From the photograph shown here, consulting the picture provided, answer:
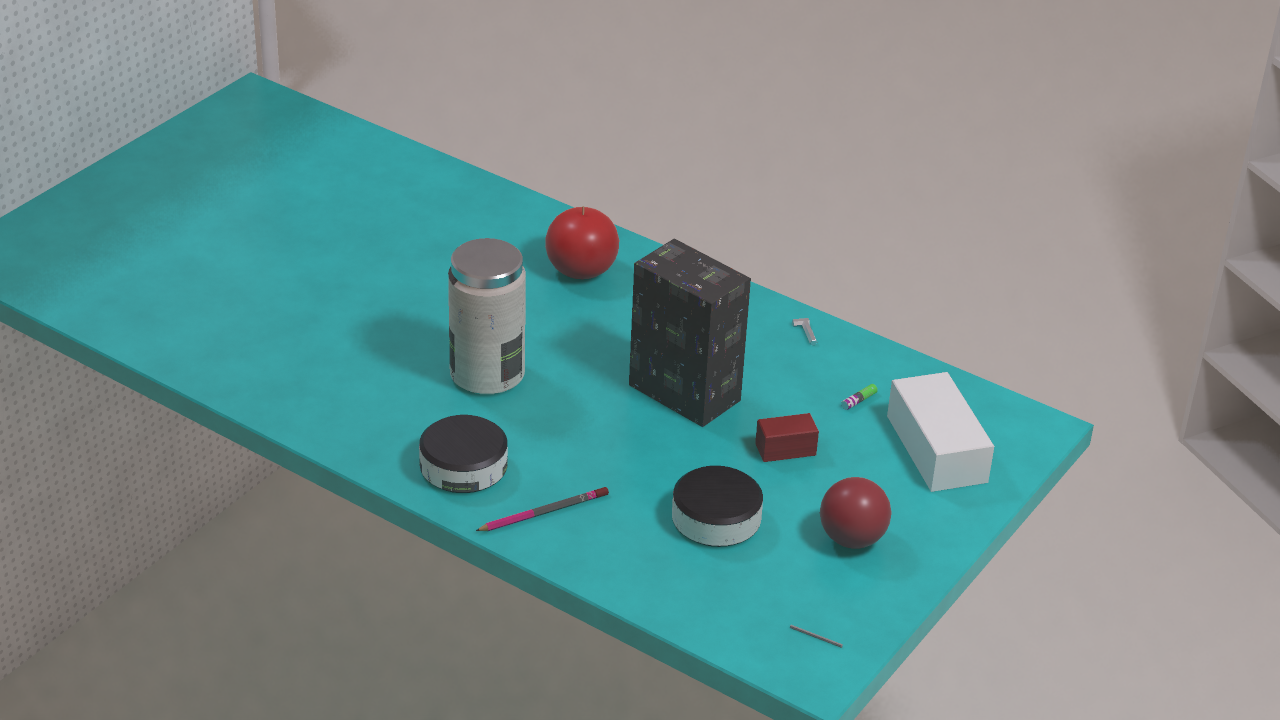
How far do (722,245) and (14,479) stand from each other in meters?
1.332

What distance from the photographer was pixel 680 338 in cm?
223.2

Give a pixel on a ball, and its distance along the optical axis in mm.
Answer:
[855,512], 2092 mm

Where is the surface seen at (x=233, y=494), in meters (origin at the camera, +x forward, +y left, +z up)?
(3.103, 0.555, -0.184)

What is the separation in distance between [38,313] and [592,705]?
872mm

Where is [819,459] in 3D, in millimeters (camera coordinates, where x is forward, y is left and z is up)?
(2238, -177, -98)

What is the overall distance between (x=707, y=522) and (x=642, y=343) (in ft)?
0.798

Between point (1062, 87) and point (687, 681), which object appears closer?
point (687, 681)

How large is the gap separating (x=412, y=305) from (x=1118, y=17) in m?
2.300

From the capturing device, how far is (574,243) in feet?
7.935

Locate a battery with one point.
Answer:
(859,396)

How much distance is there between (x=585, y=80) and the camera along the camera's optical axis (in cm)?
405.4

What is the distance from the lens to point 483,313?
223.1 centimetres

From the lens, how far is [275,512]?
3098 mm

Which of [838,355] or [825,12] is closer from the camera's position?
[838,355]

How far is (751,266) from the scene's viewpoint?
11.845 feet

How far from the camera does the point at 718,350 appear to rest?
7.307ft

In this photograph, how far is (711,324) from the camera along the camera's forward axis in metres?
2.195

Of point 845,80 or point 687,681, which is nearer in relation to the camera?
point 687,681
